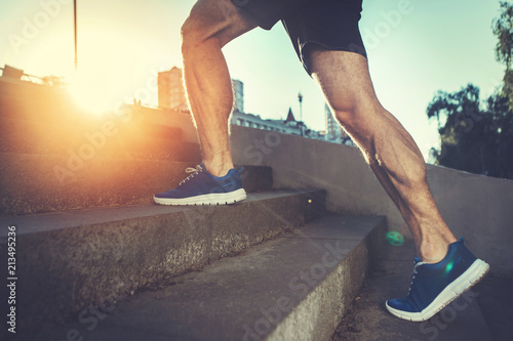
Input: In this picture, how far from the camera is the blue sneaker at (438, 284) in centimeters?
Output: 98.9 centimetres.
Input: Let me know the length of the blue sneaker at (438, 284). I need it in centimeters.
Output: 27.0 centimetres.
